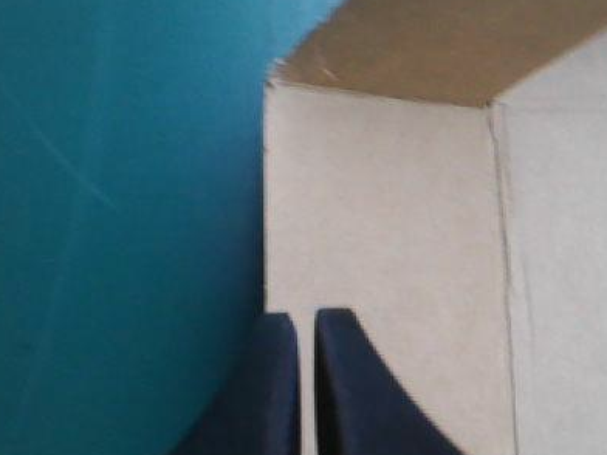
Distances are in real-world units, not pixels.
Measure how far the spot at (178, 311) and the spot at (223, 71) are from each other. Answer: ~3.7 in.
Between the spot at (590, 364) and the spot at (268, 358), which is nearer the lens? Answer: The spot at (268, 358).
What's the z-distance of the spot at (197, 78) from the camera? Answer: ~11.6 in.
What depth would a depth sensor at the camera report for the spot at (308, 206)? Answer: ~11.1 in.
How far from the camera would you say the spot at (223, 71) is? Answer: ~11.6 in.
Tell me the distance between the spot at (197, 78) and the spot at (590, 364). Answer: ~7.2 in.
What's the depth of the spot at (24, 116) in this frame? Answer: ~11.6 in.
